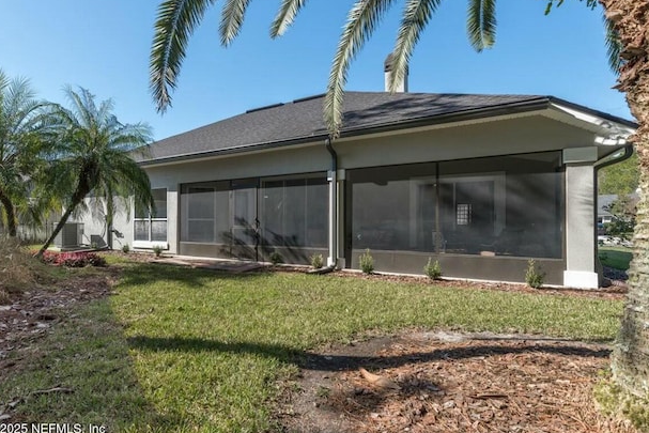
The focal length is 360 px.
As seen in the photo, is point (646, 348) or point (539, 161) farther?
point (539, 161)

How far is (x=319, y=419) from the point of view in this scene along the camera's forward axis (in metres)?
2.59

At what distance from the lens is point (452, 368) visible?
330cm

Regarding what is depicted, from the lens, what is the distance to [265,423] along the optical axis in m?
2.54

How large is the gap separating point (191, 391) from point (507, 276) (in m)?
7.55

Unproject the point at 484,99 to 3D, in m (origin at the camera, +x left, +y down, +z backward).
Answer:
(-3.92, -2.84, -8.81)

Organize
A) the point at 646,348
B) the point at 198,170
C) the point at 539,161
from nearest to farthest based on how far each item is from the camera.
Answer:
1. the point at 646,348
2. the point at 539,161
3. the point at 198,170

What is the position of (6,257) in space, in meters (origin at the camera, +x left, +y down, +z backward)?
(5.92, 0.76, -6.83)

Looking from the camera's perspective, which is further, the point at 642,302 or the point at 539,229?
the point at 539,229

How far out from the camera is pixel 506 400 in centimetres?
263

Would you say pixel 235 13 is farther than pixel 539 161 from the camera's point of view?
No

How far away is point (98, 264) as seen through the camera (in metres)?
10.5

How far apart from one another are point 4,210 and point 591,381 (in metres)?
13.4

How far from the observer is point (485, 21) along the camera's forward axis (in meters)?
7.33

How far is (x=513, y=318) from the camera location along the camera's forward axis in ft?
17.3

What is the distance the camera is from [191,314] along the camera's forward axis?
17.7 feet

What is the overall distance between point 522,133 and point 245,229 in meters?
8.73

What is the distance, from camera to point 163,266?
1105cm

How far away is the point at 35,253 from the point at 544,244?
12528 mm

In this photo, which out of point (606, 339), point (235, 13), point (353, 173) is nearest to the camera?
point (606, 339)

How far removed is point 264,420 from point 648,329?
254 cm

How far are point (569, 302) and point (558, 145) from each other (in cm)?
344

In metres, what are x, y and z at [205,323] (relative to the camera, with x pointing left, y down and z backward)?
(1.62, 1.46, -4.94)
